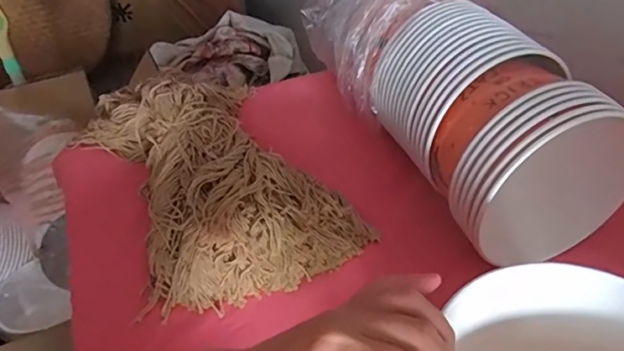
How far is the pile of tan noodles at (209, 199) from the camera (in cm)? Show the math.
Edge pixels: (136, 318), (376, 239)
True size ~ 27.5 cm
Apparent size = sqrt((376 - 136)**2 + (318 - 239)**2) = 253 px
Focal length ~ 490 px
Distance = focal length * true size / apparent size = 490 * 27.5 / 253 = 53.3 cm
